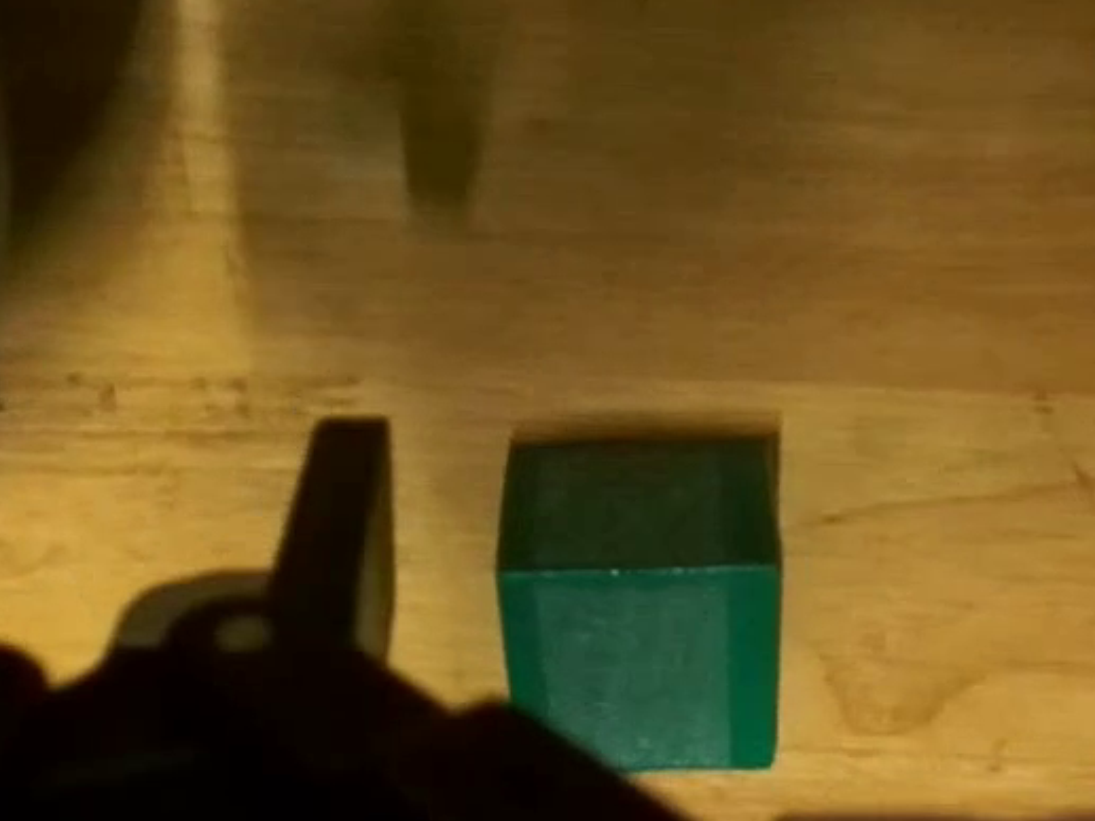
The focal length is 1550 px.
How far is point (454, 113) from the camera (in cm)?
18.7
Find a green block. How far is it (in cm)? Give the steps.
Position in the image: (642, 517)
Endpoints: (500, 603), (780, 603)
Size in pixels = 780 - 500 = 280 px
True size ≈ 3.6 cm
Depth = focal length × true size / size in pixels = 1550 × 3.6 / 280 = 19.9 cm
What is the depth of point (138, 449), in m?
0.22
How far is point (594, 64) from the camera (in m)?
0.18
